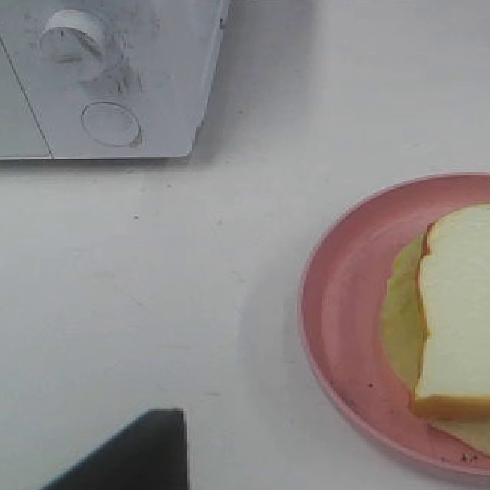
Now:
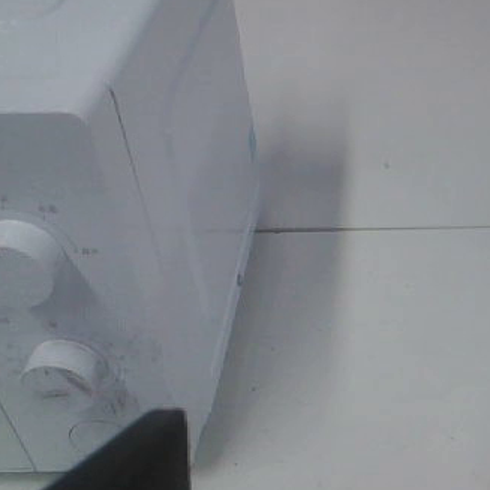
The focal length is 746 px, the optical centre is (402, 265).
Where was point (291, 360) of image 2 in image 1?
[272, 91]
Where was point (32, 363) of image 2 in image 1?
[47, 28]
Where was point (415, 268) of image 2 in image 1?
[384, 24]
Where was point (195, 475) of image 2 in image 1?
[192, 170]
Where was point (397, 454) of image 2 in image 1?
[368, 156]
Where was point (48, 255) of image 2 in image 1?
out of view
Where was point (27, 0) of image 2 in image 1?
out of view
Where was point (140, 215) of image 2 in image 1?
out of view
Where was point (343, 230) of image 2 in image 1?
out of view
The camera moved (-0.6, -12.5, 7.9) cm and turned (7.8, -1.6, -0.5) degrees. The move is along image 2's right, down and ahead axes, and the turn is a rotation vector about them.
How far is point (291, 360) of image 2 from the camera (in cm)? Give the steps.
Match in image 1: (272, 91)
Lens distortion: small
Without the rotation = (272, 91) rotated by (-7.8, 1.6, 0.5) degrees = (297, 195)
Shift in y = 195 - 360 = -165 px
Pixels from centre = 195 - 265 = -70 px
Depth = (focal length * move down - pixels from centre * move ahead) / shift = (746 * (-12.5) - (-70) * 7.9) / (-165) = (-9325 - (-553)) / (-165) = -8772 / (-165) = 53.2 cm
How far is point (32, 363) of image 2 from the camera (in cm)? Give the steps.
Match in image 1: (47, 28)
Lens distortion: small
Without the rotation = (47, 28) rotated by (-7.8, 1.6, 0.5) degrees = (85, 135)
Shift in y = 135 - 363 = -228 px
Pixels from centre = 135 - 265 = -130 px
Depth = (focal length * move down - pixels from centre * move ahead) / shift = (746 * (-12.5) - (-130) * 7.9) / (-228) = (-9325 - (-1027)) / (-228) = -8298 / (-228) = 36.4 cm
